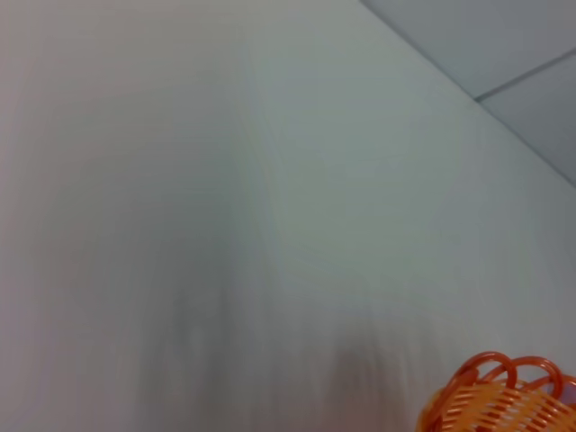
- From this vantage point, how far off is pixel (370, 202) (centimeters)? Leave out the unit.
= 31.4
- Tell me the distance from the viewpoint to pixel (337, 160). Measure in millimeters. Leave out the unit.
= 304
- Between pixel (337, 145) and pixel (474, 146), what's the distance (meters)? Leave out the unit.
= 0.221
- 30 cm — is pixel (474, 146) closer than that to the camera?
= no
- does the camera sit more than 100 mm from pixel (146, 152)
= yes
